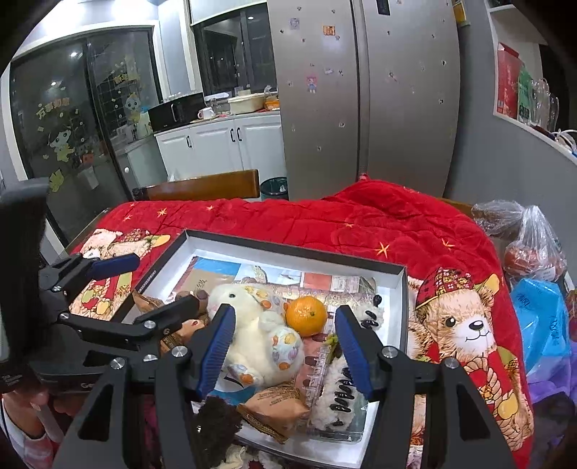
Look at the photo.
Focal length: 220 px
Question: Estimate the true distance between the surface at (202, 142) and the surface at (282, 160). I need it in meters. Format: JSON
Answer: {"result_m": 0.70}

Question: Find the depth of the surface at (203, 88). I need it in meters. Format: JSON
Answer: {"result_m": 1.66}

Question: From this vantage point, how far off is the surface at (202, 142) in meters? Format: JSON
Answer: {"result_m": 1.59}

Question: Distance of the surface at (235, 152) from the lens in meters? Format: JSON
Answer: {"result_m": 1.60}

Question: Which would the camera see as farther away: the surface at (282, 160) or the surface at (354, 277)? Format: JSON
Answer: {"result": "surface at (282, 160)"}

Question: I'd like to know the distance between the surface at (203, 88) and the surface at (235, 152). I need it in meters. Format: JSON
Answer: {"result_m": 0.92}

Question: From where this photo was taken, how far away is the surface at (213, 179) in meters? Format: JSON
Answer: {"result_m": 0.56}

